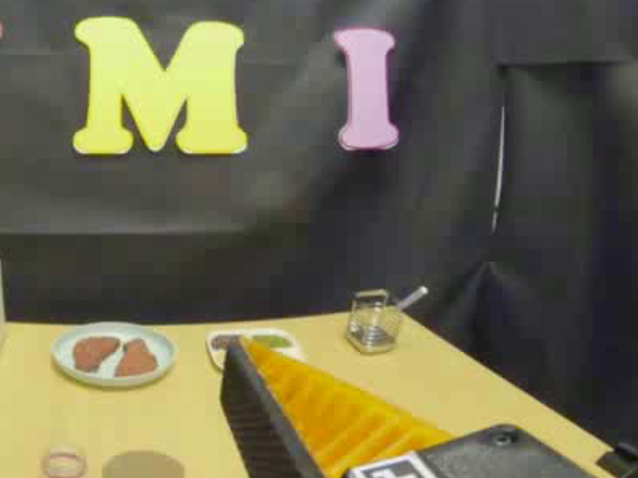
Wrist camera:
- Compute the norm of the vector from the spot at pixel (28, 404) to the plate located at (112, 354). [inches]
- 7.9 inches
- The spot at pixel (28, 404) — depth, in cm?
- 64.4 centimeters
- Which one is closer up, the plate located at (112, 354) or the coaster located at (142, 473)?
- The coaster
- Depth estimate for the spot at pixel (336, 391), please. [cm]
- 13.1 centimeters
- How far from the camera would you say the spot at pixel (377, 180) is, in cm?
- 118.7 centimeters
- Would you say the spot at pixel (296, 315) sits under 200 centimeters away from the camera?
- Yes
